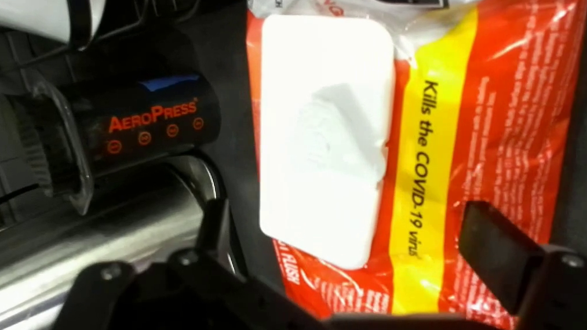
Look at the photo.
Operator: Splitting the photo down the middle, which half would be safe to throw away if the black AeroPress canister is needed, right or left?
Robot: Right.
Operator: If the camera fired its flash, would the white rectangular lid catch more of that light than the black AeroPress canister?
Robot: Yes.
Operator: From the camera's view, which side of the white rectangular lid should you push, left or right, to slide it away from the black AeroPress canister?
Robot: Left.
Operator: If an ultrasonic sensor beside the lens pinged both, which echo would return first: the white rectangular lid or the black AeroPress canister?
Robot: The white rectangular lid.
